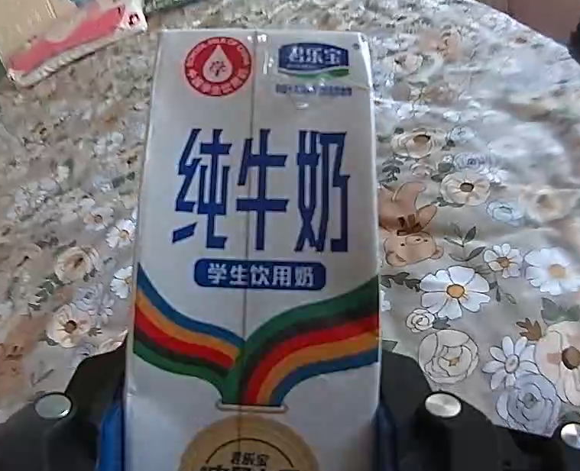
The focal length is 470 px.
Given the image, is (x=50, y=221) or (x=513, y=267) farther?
(x=50, y=221)

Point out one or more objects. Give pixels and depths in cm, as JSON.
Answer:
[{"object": "bed", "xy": [516, 214], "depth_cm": 56.8}, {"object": "white milk carton", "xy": [254, 291], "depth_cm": 8.7}]

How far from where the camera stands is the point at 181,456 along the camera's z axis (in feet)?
0.263

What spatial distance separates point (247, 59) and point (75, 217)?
83.3 cm

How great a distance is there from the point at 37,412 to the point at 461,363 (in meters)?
0.446

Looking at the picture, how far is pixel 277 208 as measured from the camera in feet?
0.296

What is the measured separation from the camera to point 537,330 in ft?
1.455

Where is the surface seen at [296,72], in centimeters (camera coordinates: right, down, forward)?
(0.2, -3.4, 9.4)

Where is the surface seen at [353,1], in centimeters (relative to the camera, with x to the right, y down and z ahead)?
(20.1, -69.6, 126.7)

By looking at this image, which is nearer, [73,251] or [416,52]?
[73,251]

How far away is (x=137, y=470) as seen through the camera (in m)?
0.079

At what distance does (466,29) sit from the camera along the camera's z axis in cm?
96.9

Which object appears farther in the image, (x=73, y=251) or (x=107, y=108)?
(x=107, y=108)

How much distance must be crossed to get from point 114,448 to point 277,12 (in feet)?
4.924

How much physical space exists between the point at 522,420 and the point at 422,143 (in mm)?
464

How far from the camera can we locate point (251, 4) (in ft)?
4.986

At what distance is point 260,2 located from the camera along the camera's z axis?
59.26 inches

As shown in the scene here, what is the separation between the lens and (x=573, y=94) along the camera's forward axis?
27.49 inches
